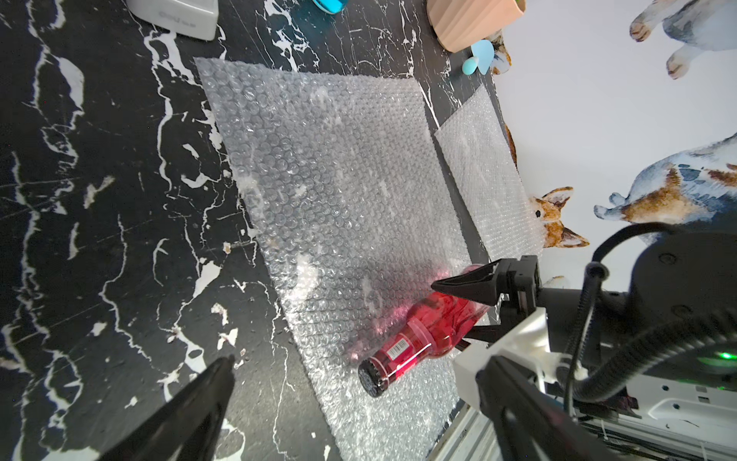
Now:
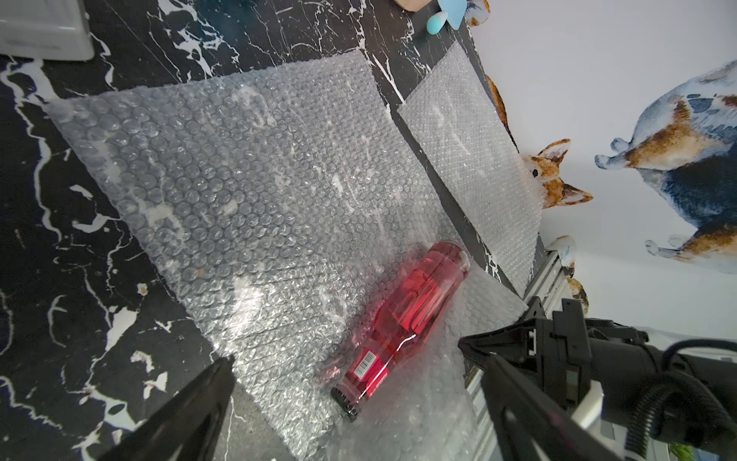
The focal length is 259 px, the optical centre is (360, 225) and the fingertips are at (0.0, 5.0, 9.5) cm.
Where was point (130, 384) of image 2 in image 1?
[208, 333]
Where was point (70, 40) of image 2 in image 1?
[204, 21]
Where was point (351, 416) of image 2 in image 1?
[378, 390]
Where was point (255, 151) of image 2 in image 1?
[325, 146]
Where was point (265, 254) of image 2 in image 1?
[323, 239]
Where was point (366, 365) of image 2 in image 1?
[399, 350]
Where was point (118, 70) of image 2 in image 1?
[230, 54]
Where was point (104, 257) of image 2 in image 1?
[202, 212]
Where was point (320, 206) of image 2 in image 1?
[369, 206]
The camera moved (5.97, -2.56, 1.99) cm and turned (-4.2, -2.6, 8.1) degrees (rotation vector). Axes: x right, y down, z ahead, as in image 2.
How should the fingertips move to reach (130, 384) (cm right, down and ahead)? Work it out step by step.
In image 1: (208, 333)
Lens distortion: small
Without the rotation = (208, 333) rotated by (4.2, 2.6, -8.1) degrees = (242, 327)
Shift in x = 242 − 130 = 112 px
Pixels from centre = 242 − 360 = -118 px
Depth = (focal length × move right − pixels from centre × move ahead) / shift = (259 × 5.97 − (-118) × 1.99) / 112 = (1546.23 − (-234.82)) / 112 = 1781.05 / 112 = 15.9 cm
Right of the camera ≈ -14.2 cm
Down from the camera ≈ 9.2 cm
Offset = (right, down, depth) − fingertips = (-14.2, 9.2, 15.9) − (0.0, 5.0, 9.5) = (-14.2, 4.2, 6.4) cm
Would the fingertips close on that exact spot? no
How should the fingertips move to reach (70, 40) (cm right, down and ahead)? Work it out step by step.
In image 1: (204, 21)
Lens distortion: small
Without the rotation = (204, 21) rotated by (4.2, 2.6, -8.1) degrees = (182, 20)
Shift in x = 182 − 70 = 112 px
Pixels from centre = 182 − 360 = -178 px
Depth = (focal length × move right − pixels from centre × move ahead) / shift = (259 × 5.97 − (-178) × 1.99) / 112 = (1546.23 − (-354.22)) / 112 = 1900.45 / 112 = 17.0 cm
Right of the camera ≈ -19.2 cm
Down from the camera ≈ -11.4 cm
Offset = (right, down, depth) − fingertips = (-19.2, -11.4, 17.0) − (0.0, 5.0, 9.5) = (-19.2, -16.4, 7.5) cm
Would the fingertips close on that exact spot? no
